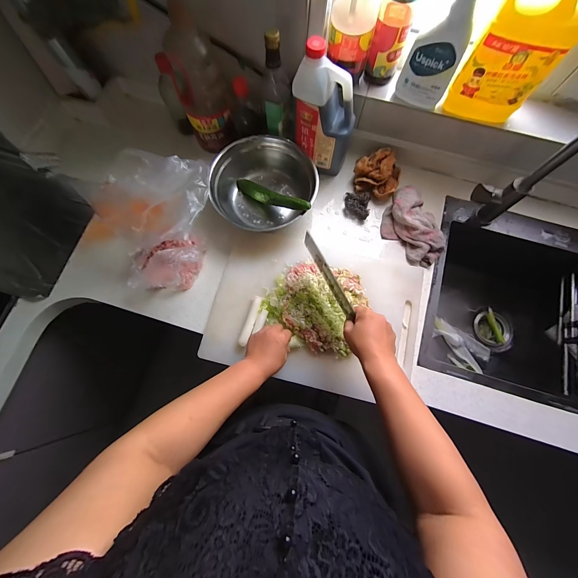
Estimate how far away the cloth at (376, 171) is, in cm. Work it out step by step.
Endpoints: (381, 148), (381, 202)
Physical span ≈ 13.5 cm
Span in pixels = 202 − 148 = 54 px
Focal length ≈ 270 px
Distance from the camera = focal length × physical span / span in pixels = 270 × 13.5 / 54 = 67.5 cm
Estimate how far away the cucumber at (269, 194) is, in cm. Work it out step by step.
Endpoints: (236, 182), (309, 209)
Physical span ≈ 18.5 cm
Span in pixels = √((309 − 236)² + (209 − 182)²) = 78 px
Distance from the camera = focal length × physical span / span in pixels = 270 × 18.5 / 78 = 64.0 cm
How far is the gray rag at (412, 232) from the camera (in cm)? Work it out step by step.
Endpoints: (389, 204), (441, 253)
Physical span ≈ 17.2 cm
Span in pixels = √((441 − 389)² + (253 − 204)²) = 71 px
Distance from the camera = focal length × physical span / span in pixels = 270 × 17.2 / 71 = 65.4 cm
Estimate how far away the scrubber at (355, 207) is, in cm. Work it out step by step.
Endpoints: (359, 192), (359, 221)
Physical span ≈ 7.4 cm
Span in pixels = 221 − 192 = 29 px
Distance from the camera = focal length × physical span / span in pixels = 270 × 7.4 / 29 = 68.9 cm
